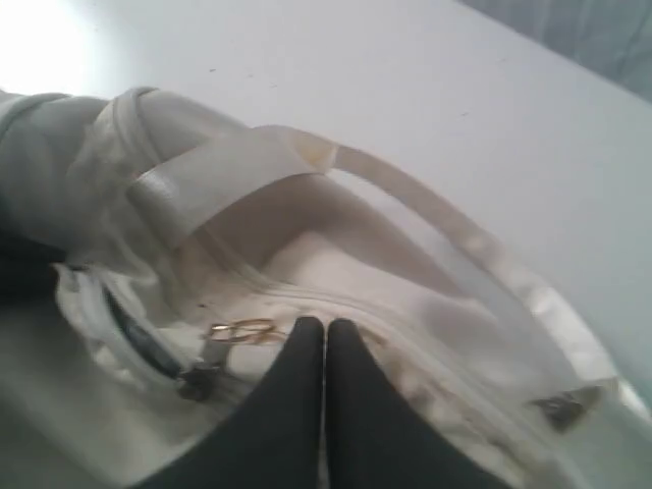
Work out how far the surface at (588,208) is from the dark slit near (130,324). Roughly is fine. ~284 millimetres
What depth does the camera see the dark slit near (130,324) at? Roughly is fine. ~227 millimetres
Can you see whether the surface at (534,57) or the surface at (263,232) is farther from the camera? the surface at (534,57)
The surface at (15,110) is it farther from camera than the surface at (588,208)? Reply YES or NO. NO
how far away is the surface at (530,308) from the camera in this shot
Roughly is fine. ~301 millimetres
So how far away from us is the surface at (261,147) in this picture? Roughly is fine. ~274 millimetres
